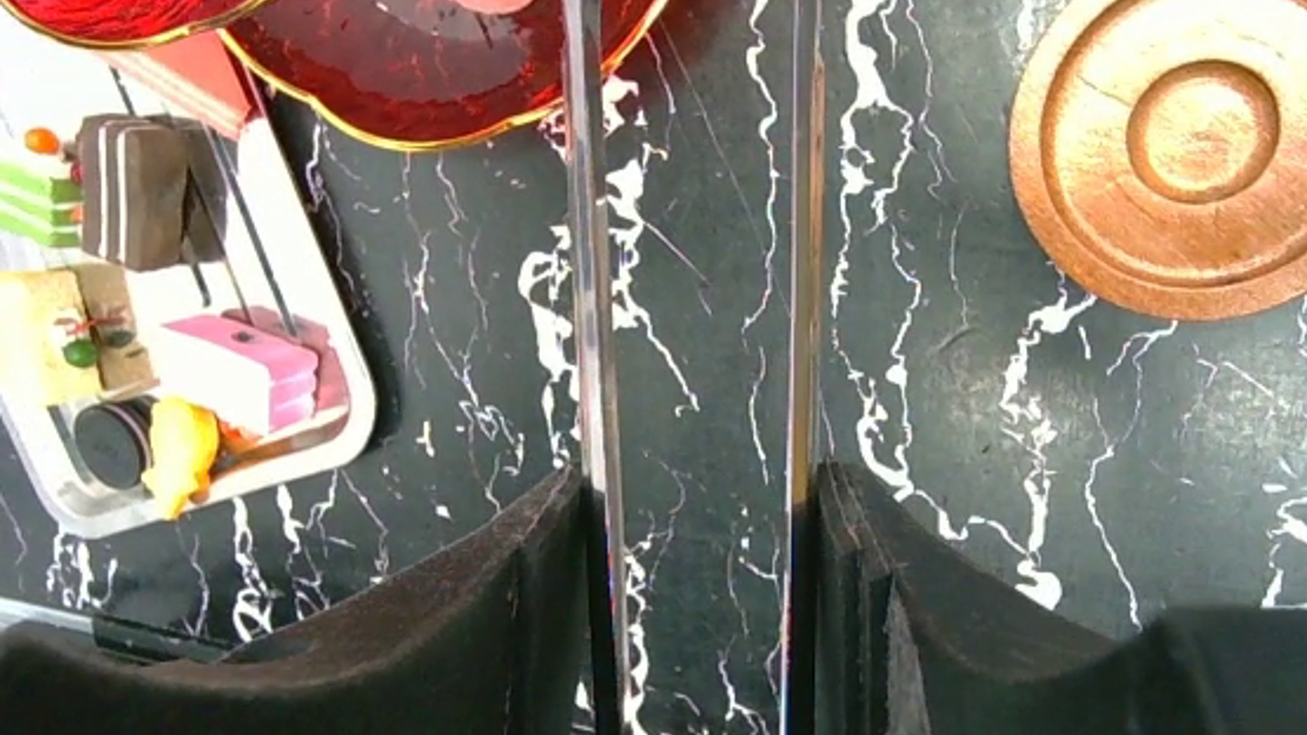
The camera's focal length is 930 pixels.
The longer of the brown saucer at [1221, 116] and the pink block sweet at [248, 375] in real life is the brown saucer.
Pushing the brown saucer at [1221, 116] to the pink block sweet moves it, in depth from the camera, farther
Since the pink block sweet won't move, the brown saucer at [1221, 116] must go to the left in the image to meet it.
The way the pink block sweet must go, vertically in the frame, to land at the brown saucer at [1221, 116] is up.
